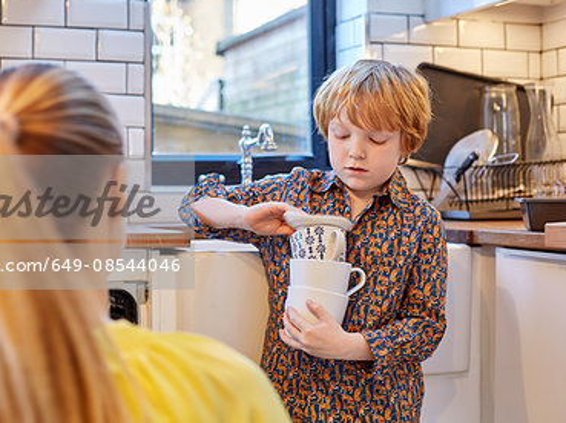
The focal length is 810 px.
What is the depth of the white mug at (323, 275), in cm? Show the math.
Opposite edges: (289, 269), (365, 282)
Real size ≈ 11.5 cm
Apparent size = √((365 - 289)² + (282 - 269)²) = 77 px
Distance from the camera = focal length × real size / apparent size = 810 × 11.5 / 77 = 121.0 cm
